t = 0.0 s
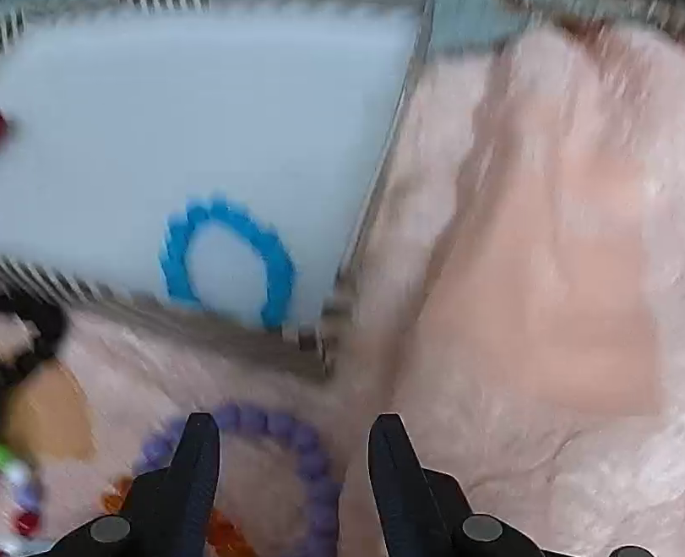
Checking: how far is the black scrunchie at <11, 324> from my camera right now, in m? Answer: 0.197 metres
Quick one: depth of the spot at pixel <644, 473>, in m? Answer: 0.142 metres
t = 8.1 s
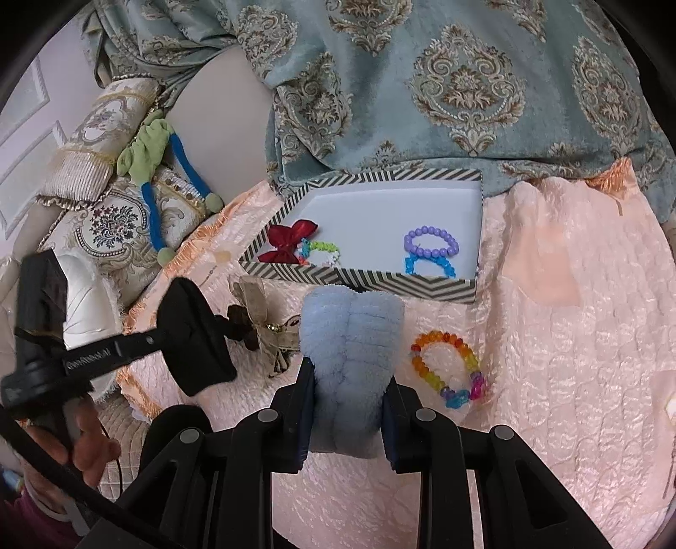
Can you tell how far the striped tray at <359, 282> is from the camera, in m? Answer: 0.281 metres
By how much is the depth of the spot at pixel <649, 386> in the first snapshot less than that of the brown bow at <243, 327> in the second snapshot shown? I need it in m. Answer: 0.121 metres
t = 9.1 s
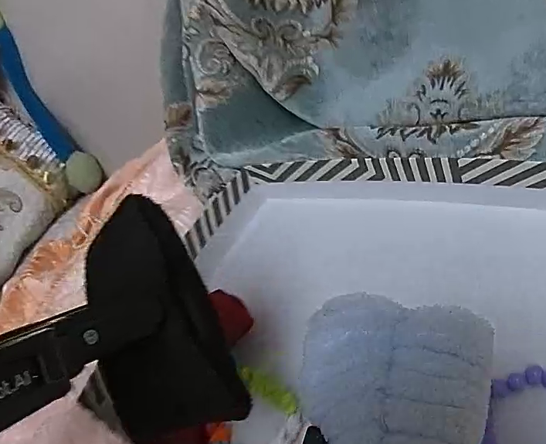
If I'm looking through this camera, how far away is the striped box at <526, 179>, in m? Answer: 0.250 metres
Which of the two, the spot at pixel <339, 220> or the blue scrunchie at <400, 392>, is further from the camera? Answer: the spot at pixel <339, 220>
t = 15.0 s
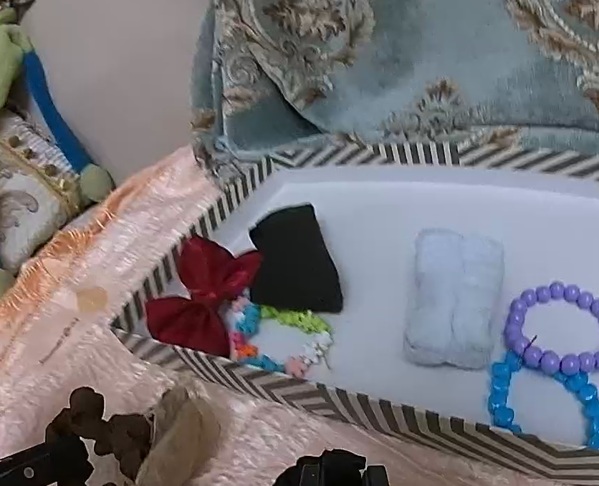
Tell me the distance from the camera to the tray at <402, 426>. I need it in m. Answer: 0.170 metres
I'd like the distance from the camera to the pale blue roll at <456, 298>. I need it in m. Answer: 0.199 metres
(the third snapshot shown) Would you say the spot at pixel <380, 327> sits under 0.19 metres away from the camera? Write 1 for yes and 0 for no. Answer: 1
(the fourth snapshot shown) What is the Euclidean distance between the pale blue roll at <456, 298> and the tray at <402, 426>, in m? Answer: 0.067 metres
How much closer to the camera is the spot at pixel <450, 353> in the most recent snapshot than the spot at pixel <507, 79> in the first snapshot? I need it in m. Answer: 0.051 metres
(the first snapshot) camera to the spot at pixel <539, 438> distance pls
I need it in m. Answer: 0.153 metres
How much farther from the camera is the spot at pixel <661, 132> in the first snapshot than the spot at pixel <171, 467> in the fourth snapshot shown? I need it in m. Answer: 0.039 metres
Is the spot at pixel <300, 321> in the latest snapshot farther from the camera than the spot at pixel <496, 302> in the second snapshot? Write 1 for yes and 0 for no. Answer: 1
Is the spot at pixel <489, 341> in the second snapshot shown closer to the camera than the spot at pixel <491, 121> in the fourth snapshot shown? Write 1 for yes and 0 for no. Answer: 1
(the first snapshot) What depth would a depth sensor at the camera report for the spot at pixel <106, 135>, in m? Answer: 0.262 metres
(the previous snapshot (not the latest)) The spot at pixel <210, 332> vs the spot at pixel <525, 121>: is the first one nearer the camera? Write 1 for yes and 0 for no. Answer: 1
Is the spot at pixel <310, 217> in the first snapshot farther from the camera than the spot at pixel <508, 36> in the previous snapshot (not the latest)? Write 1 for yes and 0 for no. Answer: 0
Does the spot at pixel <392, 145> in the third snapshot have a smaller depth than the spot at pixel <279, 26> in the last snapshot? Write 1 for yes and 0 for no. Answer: 1
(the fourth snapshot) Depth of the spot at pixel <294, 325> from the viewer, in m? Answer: 0.268 metres
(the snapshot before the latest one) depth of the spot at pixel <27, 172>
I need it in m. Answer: 0.752 metres
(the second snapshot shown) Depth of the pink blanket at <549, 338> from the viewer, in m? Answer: 0.171 metres
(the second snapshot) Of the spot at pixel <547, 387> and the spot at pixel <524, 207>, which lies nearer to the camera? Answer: the spot at pixel <547, 387>
